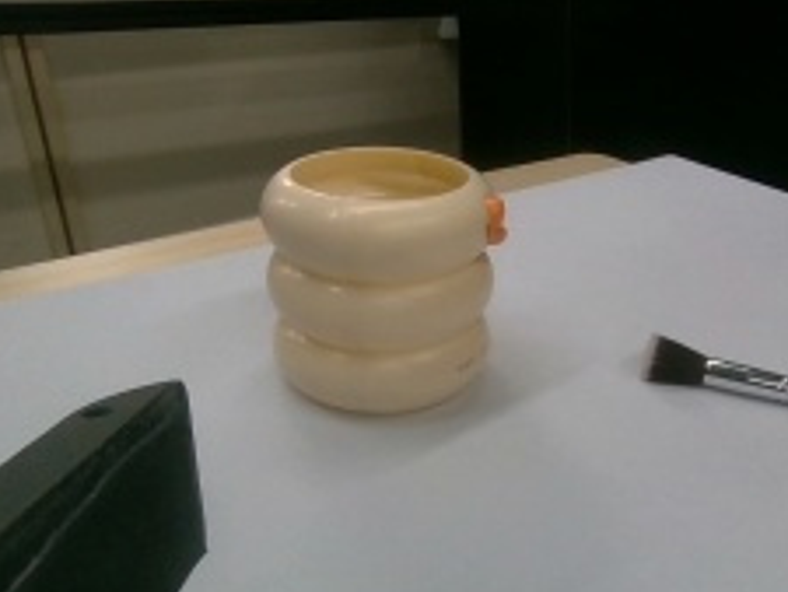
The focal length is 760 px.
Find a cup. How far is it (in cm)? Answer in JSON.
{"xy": [383, 215], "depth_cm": 29.7}
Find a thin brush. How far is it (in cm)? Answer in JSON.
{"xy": [681, 366], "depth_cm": 37.5}
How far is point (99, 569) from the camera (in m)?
0.069
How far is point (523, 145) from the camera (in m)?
1.618
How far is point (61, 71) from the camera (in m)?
1.336
